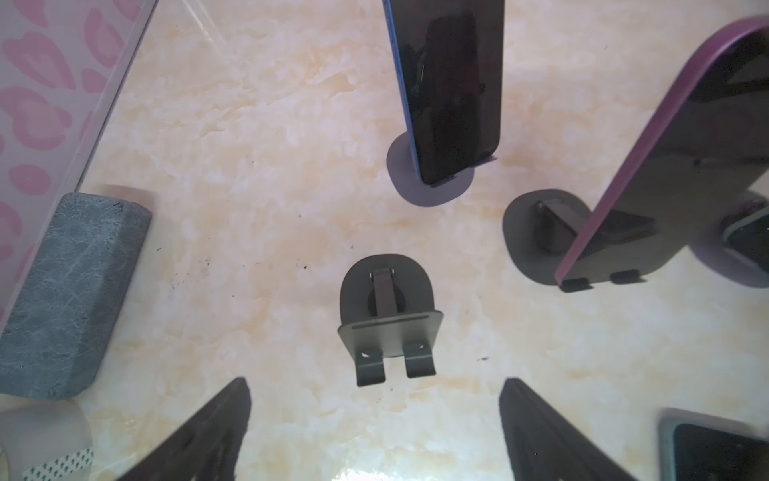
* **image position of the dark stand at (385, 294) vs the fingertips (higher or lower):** higher
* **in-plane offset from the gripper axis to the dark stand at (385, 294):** right by 11 mm and down by 45 mm
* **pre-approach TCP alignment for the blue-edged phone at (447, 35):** right by 44 mm and up by 117 mm
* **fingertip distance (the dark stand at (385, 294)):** 121 mm
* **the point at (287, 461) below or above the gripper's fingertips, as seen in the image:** below
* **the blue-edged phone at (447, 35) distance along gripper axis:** 124 mm
